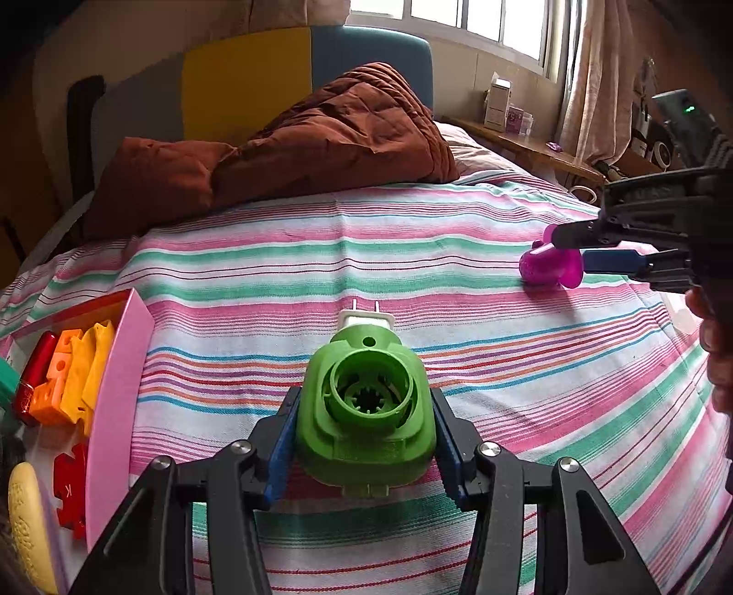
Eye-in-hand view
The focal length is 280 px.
the green plastic housing seen at (365,435) aperture needed ... 5 centimetres.
closest between the striped bedspread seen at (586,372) and the green plastic housing seen at (365,435) ... The green plastic housing.
